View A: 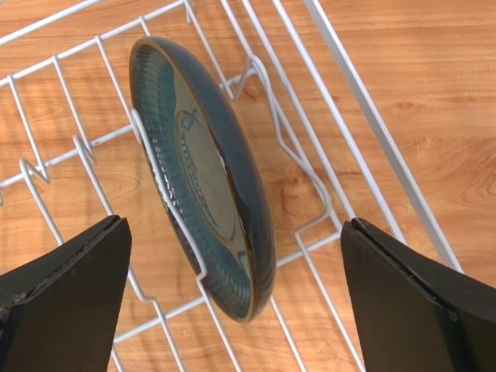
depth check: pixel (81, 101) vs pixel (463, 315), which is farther Pixel (81, 101)
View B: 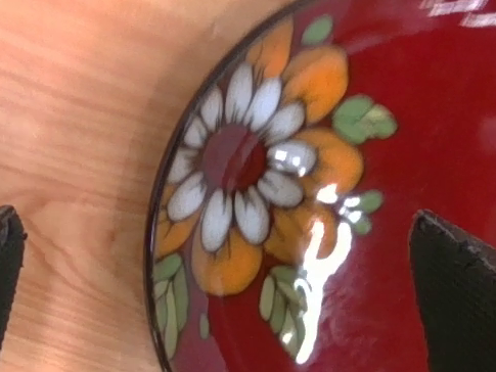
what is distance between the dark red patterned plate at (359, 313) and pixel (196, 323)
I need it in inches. 1.9 inches
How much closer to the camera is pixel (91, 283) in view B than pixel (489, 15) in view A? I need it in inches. 4.9 inches
